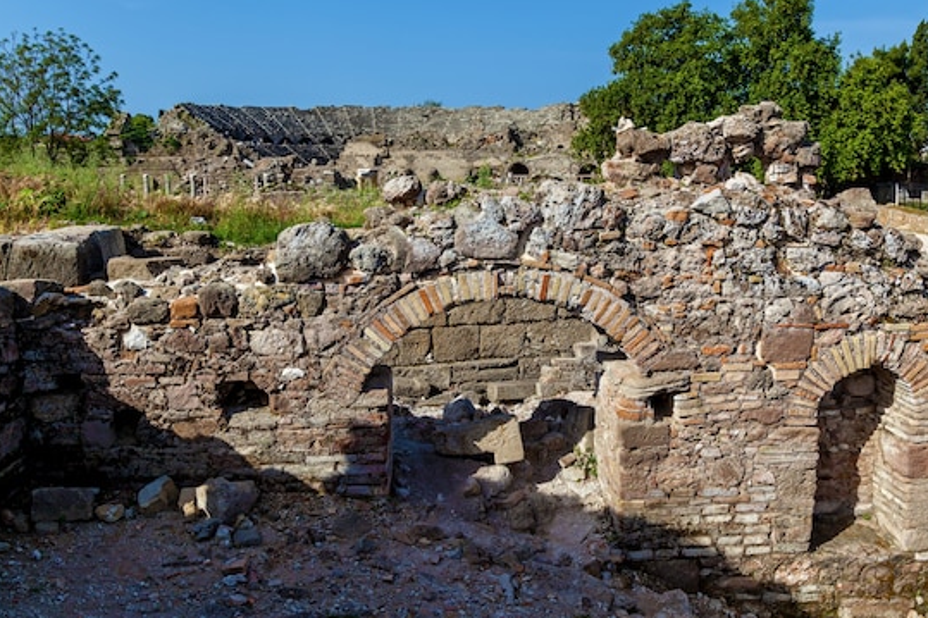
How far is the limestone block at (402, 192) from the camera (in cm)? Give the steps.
Endpoints: (381, 191), (423, 190)
True size ~ 36.4 cm
Apparent size = sqrt((423 - 381)**2 + (191 - 190)**2) = 42 px
Focal length ~ 770 px
Depth = focal length * true size / apparent size = 770 * 36.4 / 42 = 667.3 cm
